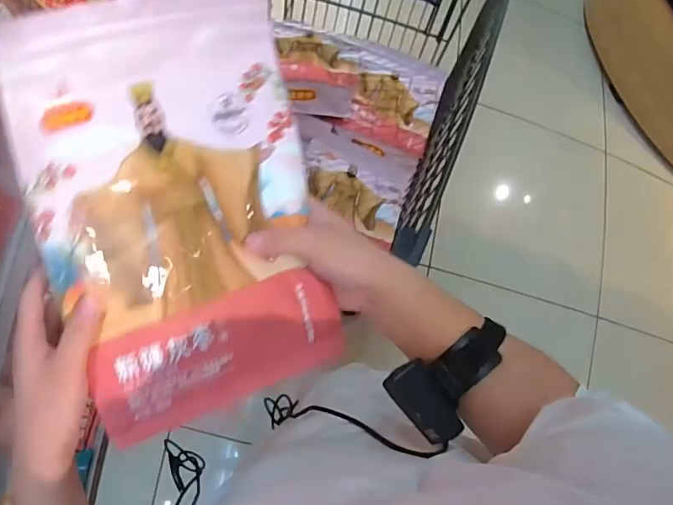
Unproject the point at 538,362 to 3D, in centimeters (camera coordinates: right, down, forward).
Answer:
(16.5, 8.3, 39.1)

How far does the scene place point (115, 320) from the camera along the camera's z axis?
0.34m

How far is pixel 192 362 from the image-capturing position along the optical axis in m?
0.38

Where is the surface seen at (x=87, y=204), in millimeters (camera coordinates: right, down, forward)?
(-170, -37, 329)

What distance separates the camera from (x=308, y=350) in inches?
17.26

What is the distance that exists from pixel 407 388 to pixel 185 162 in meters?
0.24

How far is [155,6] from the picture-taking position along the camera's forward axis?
0.34 metres

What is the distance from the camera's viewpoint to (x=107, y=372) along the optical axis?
34.1 centimetres

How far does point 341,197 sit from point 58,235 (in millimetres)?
701

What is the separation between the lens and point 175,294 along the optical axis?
0.37 meters

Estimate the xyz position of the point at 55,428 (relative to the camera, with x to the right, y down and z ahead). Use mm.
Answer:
(-189, 116, 299)

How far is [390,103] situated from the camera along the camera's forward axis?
44.07 inches

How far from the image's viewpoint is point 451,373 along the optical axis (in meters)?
0.39

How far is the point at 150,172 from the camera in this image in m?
0.36
